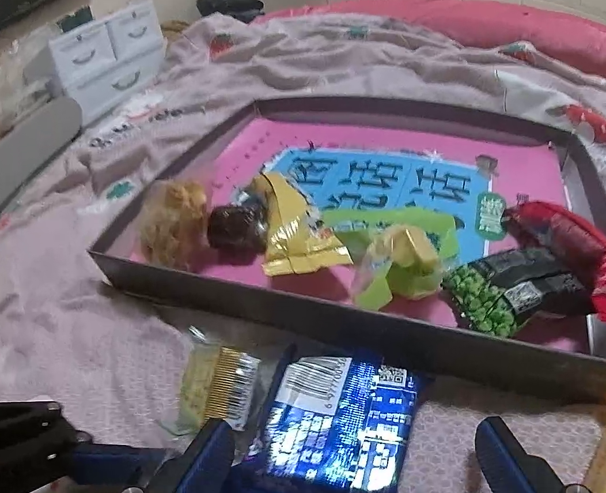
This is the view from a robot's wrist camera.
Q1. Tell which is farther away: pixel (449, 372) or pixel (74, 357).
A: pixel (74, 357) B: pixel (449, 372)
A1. A

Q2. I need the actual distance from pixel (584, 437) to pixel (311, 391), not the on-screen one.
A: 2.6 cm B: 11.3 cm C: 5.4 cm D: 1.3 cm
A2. B

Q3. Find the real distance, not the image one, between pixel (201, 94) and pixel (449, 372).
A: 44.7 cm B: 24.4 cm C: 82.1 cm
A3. A

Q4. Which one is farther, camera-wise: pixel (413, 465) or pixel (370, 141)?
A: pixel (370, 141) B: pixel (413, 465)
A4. A

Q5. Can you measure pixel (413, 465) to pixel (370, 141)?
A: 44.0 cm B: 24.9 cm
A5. B

